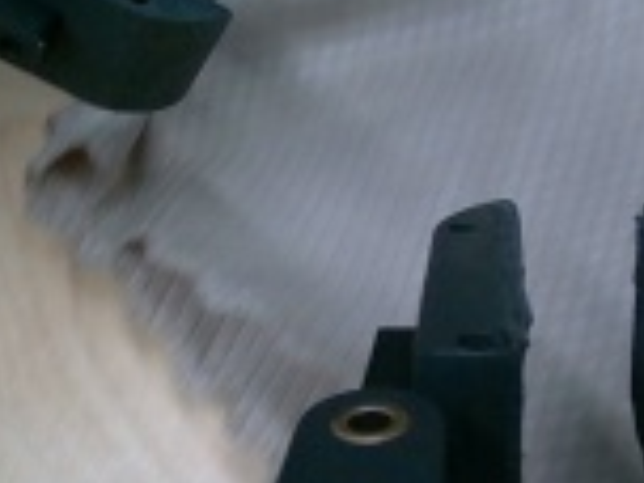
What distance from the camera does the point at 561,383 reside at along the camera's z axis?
0.11 meters

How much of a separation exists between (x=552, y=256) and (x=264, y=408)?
0.153 feet

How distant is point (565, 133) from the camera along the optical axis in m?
0.14

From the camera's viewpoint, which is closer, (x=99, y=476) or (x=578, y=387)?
(x=578, y=387)

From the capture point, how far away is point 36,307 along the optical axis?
16.1 cm

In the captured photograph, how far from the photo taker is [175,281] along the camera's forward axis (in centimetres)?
15.5

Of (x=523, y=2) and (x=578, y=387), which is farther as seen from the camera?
(x=523, y=2)

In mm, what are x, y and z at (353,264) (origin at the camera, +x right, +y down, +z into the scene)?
(5, 3, 139)

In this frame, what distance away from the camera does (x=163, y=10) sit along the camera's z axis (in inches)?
4.74

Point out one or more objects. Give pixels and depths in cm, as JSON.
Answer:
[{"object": "cloth", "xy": [624, 44], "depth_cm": 15.1}]

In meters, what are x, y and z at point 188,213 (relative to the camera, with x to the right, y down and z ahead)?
(-0.021, -0.005, 0.161)

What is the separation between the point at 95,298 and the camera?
0.16 metres

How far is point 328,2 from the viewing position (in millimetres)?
164

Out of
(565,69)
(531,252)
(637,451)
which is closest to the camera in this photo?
(637,451)

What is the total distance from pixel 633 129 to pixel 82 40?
8.2cm

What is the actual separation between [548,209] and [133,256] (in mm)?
69

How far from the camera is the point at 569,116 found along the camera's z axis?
0.482 feet

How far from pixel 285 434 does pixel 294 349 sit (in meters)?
0.01
